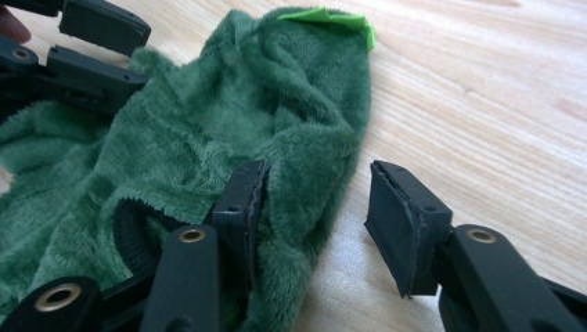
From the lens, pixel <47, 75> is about 12 centimeters away.
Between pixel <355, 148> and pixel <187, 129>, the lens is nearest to pixel <355, 148>.
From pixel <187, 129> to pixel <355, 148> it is 8 centimeters.
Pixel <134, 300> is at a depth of 6 centimeters.
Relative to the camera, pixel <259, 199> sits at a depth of 8 centimeters.
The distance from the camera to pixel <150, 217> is 9 centimeters.
